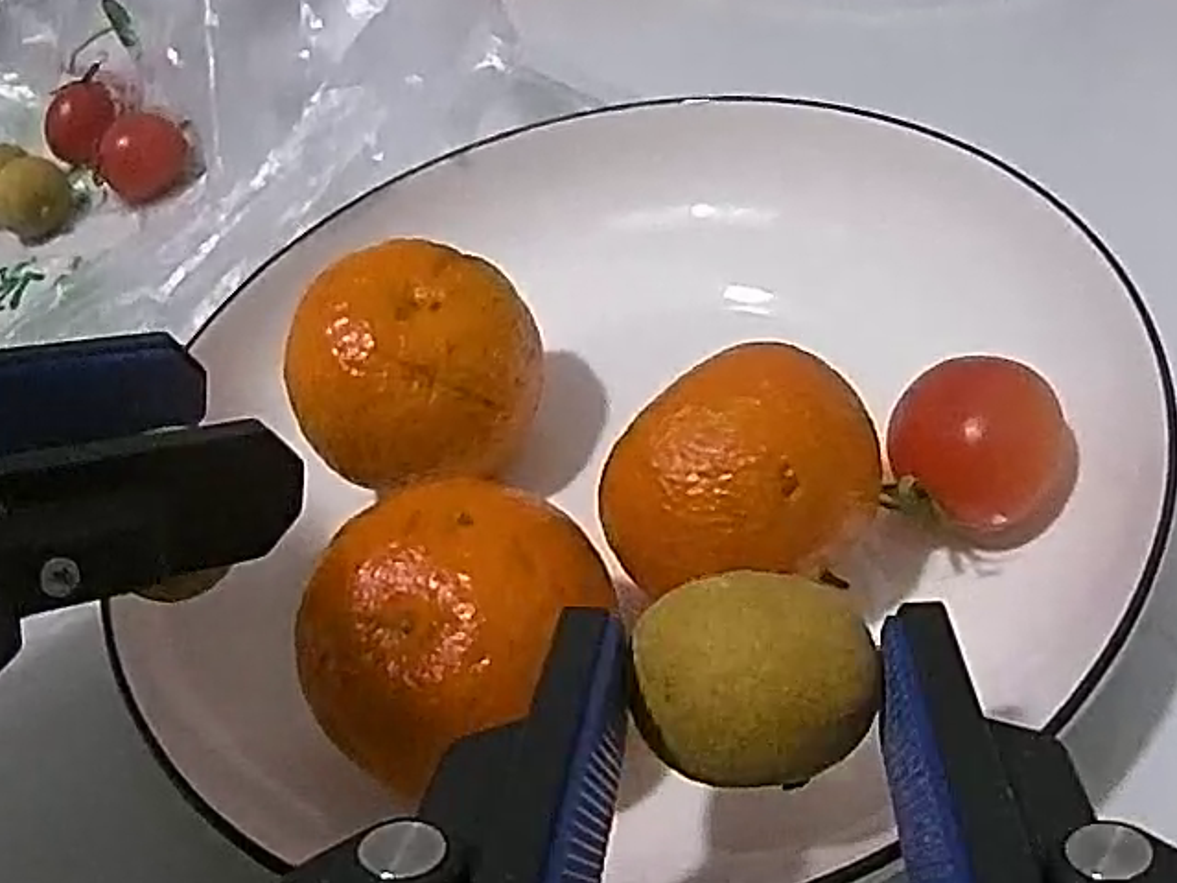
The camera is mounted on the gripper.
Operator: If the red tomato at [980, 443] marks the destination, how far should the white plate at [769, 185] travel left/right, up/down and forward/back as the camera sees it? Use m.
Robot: 0.030 metres to the right; 0.047 metres down; 0.071 metres back
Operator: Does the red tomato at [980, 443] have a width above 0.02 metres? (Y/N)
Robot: Y
